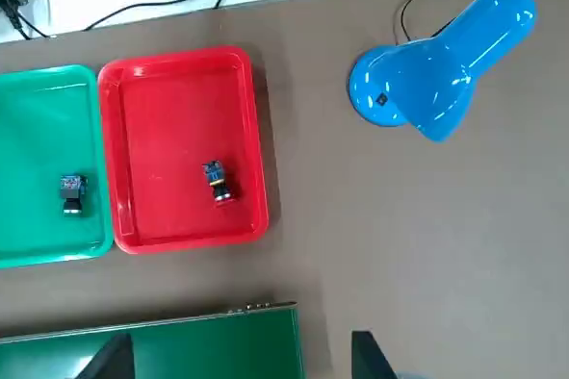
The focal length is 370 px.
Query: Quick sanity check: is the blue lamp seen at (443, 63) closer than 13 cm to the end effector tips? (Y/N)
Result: N.
